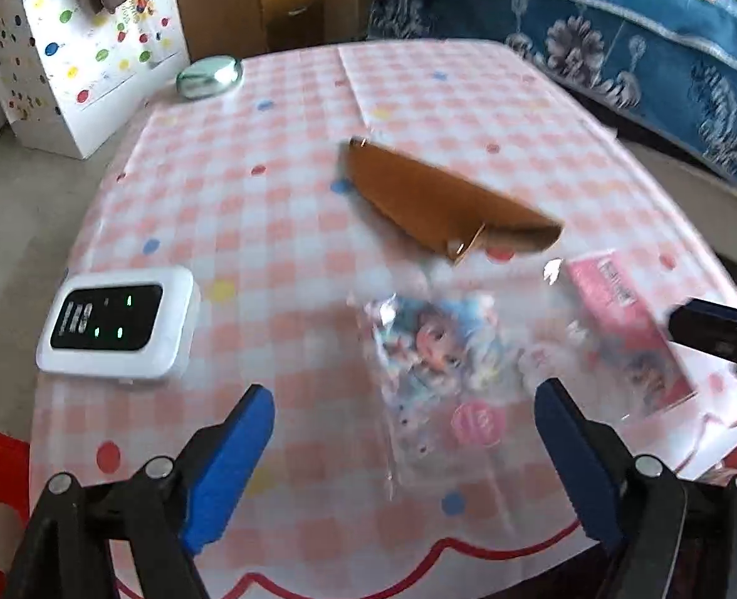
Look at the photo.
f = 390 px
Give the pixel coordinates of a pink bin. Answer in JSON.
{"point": null}
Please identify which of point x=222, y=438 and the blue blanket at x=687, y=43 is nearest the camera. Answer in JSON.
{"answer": "point x=222, y=438"}
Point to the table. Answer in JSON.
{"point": [292, 131]}
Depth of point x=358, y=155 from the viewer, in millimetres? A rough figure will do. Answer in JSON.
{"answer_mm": 234}
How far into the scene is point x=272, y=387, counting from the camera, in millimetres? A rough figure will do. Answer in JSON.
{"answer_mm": 154}
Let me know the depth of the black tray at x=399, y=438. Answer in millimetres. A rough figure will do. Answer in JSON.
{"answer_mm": null}
